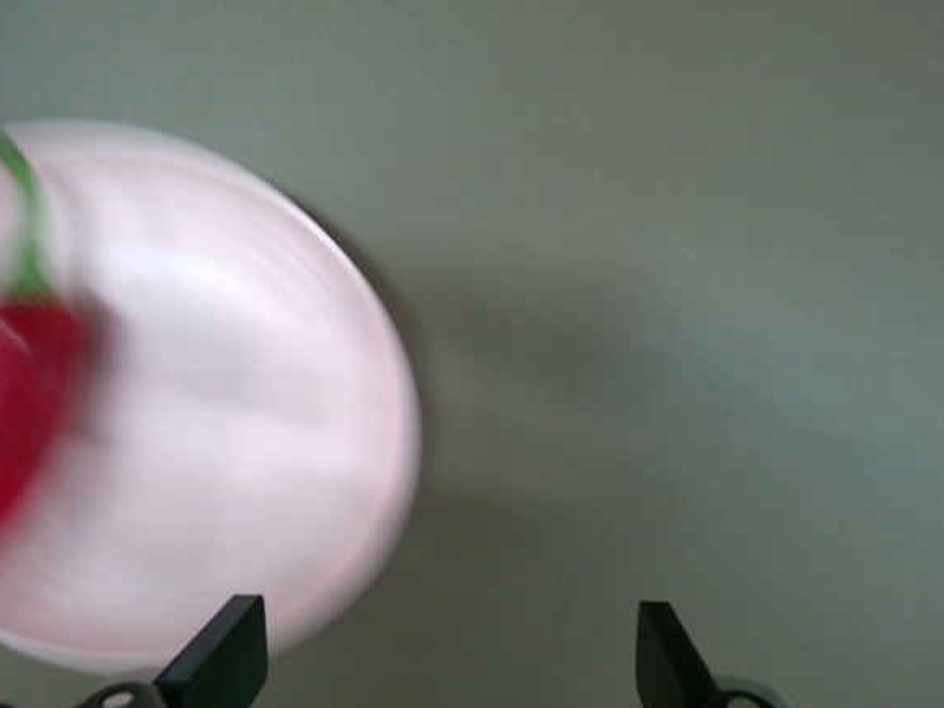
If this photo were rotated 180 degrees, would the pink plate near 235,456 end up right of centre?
yes
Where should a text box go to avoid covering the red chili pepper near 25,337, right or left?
right
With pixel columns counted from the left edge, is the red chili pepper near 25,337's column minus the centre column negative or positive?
negative
